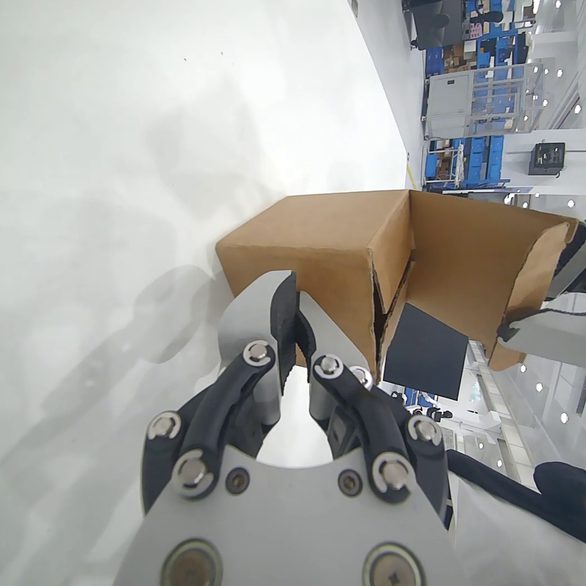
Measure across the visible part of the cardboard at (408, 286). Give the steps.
Physical size: about 15.8 cm
Endpoints: (218, 256), (539, 307)
Apparent size = sqrt((539 - 218)^2 + (307 - 256)^2) = 325 px
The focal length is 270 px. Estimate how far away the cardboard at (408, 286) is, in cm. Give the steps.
Depth = focal length * physical size / apparent size = 270 * 15.8 / 325 = 13.1 cm
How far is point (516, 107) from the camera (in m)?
4.364
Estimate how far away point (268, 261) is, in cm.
13.0
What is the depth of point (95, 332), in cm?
9.2
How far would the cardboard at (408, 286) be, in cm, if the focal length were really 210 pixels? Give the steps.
Depth = focal length * physical size / apparent size = 210 * 15.8 / 325 = 10.2 cm
